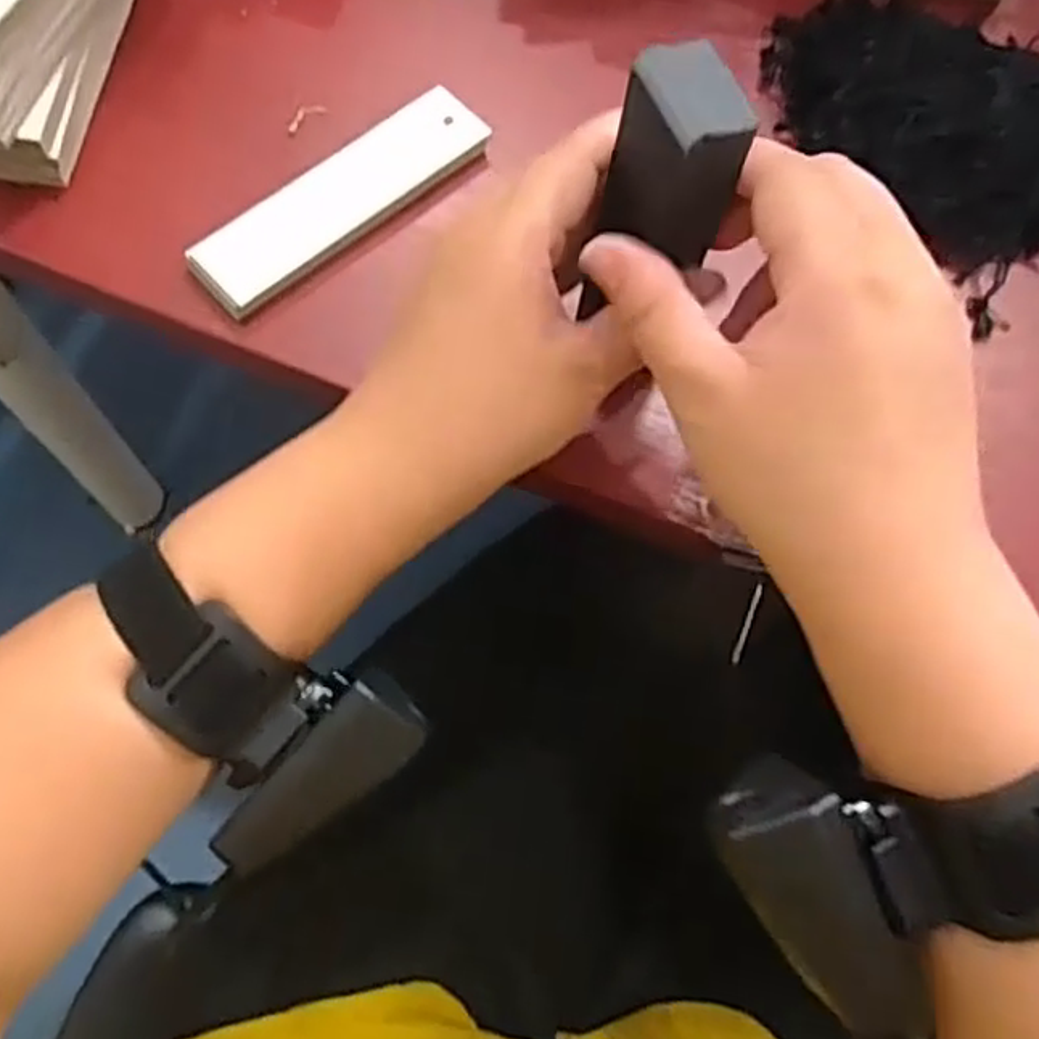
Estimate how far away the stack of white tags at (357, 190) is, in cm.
38.3
